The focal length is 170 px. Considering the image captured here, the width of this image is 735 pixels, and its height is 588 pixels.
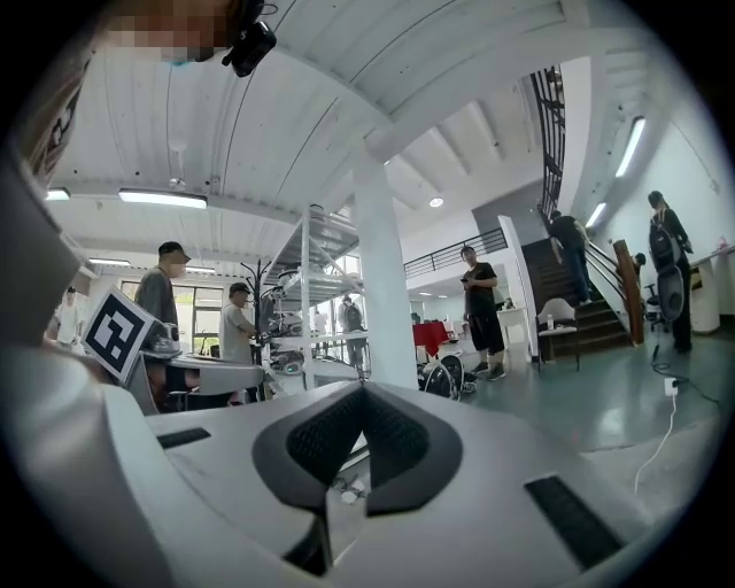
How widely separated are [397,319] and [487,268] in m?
1.405

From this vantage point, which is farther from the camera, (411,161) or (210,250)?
(411,161)

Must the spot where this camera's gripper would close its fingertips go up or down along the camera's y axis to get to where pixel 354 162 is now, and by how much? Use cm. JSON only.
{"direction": "up", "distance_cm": 129.9}

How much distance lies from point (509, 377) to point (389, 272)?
1.682 m

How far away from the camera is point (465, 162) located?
409.7 cm

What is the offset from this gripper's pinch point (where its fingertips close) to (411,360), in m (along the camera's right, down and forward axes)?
(0.318, 0.394, 0.991)

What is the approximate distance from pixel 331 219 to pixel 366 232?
0.916 ft

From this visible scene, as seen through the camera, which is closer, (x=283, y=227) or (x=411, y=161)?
(x=283, y=227)

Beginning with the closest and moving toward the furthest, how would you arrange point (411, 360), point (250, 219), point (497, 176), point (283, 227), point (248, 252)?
point (411, 360) → point (250, 219) → point (283, 227) → point (248, 252) → point (497, 176)

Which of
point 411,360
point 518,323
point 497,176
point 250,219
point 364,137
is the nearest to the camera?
point 411,360

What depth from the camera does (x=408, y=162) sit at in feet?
13.502

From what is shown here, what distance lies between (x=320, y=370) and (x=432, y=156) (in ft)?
18.562

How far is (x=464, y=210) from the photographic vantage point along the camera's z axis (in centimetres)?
520.2

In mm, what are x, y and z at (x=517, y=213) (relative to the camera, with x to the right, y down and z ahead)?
(4679, -2473, 4034)

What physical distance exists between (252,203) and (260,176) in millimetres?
493

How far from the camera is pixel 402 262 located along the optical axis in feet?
4.094

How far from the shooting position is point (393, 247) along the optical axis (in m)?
1.224

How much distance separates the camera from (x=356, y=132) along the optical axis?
1.247m

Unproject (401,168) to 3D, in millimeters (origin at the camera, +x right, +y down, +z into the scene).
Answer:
(1024, -3549, 4243)

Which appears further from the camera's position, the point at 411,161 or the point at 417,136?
the point at 411,161

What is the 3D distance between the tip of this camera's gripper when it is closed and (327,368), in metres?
1.029

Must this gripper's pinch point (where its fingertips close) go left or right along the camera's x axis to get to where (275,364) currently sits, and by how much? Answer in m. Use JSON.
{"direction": "left", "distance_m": 0.902}

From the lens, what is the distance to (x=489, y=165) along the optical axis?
4081 mm

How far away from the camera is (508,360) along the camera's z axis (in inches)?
74.40

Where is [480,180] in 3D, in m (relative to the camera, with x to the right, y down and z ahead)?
(3.827, -3.734, 4.531)

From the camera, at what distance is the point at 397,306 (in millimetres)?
1127

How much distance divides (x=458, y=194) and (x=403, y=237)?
266.5 cm
